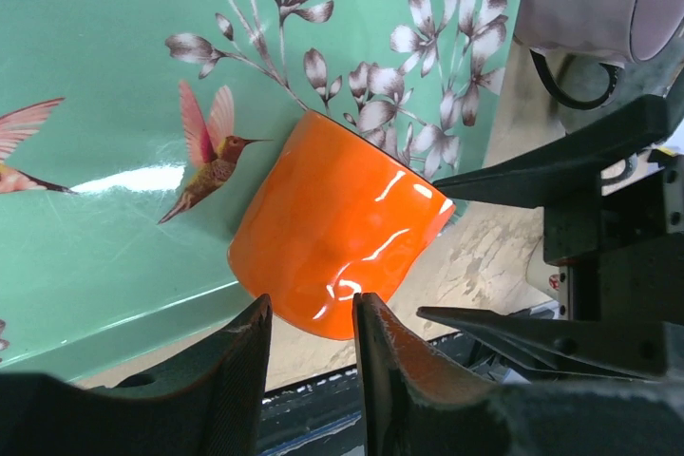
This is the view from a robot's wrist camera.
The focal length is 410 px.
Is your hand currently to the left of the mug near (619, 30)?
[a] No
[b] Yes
[b]
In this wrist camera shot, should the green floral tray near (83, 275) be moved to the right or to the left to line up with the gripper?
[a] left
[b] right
[b]
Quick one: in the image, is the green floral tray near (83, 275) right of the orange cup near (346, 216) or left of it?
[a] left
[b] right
[a]
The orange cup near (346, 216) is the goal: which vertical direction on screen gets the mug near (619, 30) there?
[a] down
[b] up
[a]
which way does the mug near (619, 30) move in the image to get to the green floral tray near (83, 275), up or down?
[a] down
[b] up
[a]
